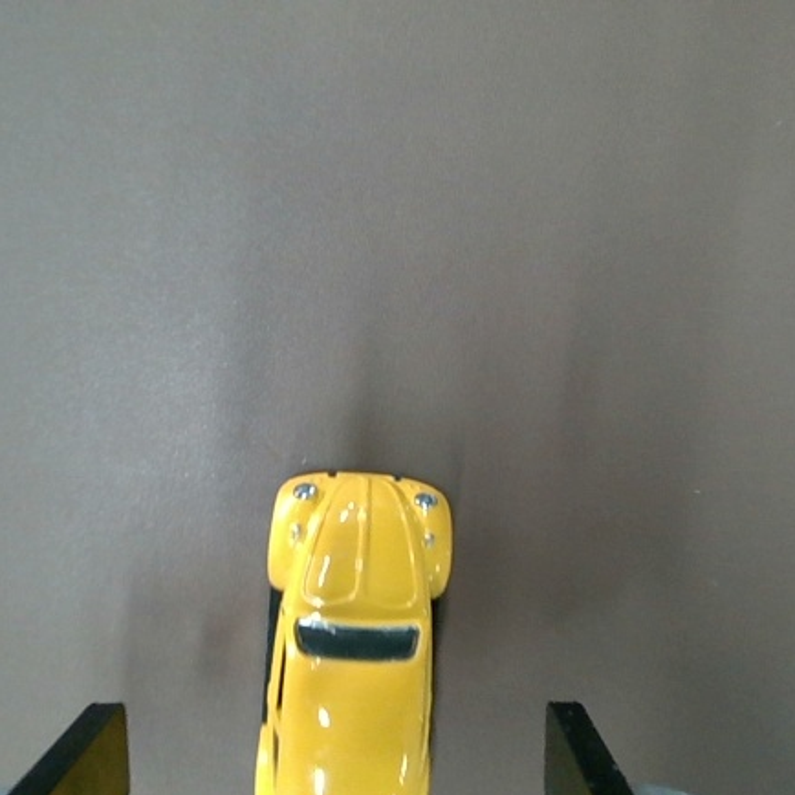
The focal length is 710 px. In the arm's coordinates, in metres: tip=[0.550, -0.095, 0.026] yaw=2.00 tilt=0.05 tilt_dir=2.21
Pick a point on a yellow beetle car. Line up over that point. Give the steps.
Yellow beetle car: at (359, 544)
Spot straight below the gripper: (338, 710)
Error right in the image ≈ 0.006 m
Error up in the image ≈ 0.038 m
Image right, in the arm's axes = (cos(yaw), sin(yaw)) = (cos(2.00), sin(2.00)) = (-0.416, 0.909)
Image up, in the arm's axes = (-sin(yaw), cos(yaw)) = (-0.909, -0.416)
Move = error right * image right + error up * image up = 0.006 * (-0.416, 0.909) + 0.038 * (-0.909, -0.416) = (-0.037, -0.010) m
Goal = tip + move = (0.550, -0.095) + (-0.037, -0.010) = (0.513, -0.105) m
Distance to move = sqrt((-0.037)^2 + (-0.010)^2) = 0.038 m
Already lined up (within 0.02 m)? 0.038 >= 0.02, so no
